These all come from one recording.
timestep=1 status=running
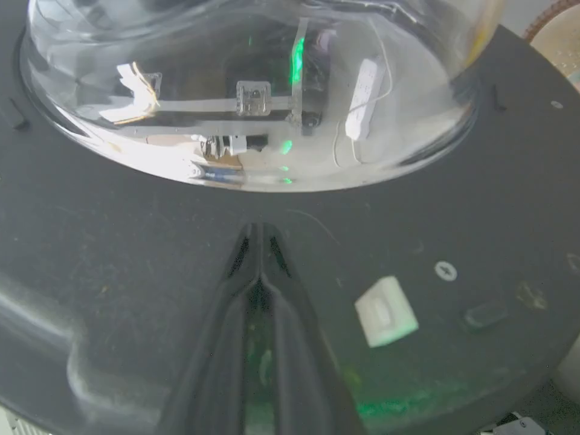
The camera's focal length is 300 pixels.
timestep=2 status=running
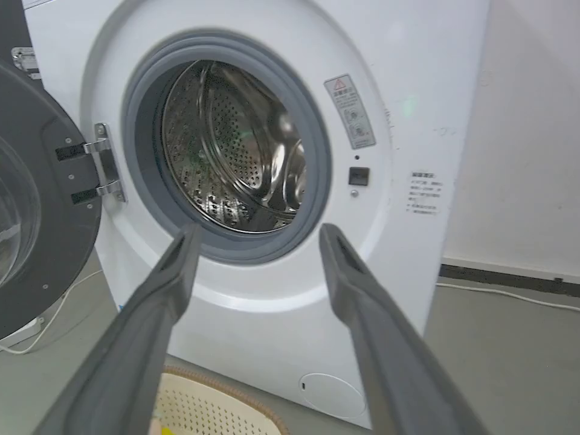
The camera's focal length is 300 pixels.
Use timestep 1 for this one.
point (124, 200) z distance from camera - 12.1 centimeters
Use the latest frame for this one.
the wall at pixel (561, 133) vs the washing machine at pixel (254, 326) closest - The washing machine
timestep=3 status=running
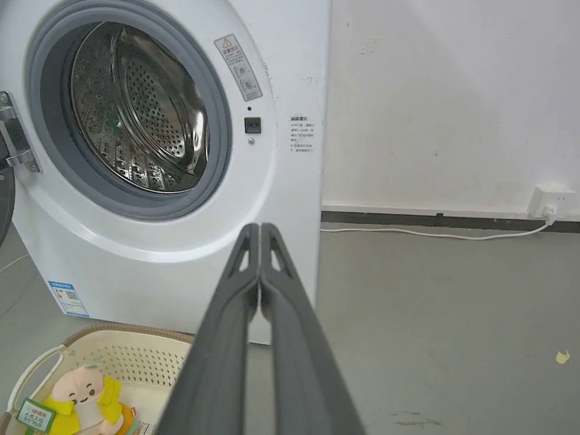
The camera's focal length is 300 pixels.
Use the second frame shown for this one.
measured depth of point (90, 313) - 80.9 centimeters
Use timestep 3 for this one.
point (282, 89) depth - 35.4 centimeters
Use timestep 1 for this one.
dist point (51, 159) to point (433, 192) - 18.9 centimeters
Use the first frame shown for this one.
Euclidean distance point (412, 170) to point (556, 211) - 7.4 centimeters
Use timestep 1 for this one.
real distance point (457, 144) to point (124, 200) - 18.0 centimeters
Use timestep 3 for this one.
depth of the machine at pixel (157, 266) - 53.1 centimeters
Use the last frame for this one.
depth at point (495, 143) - 88.5 centimeters
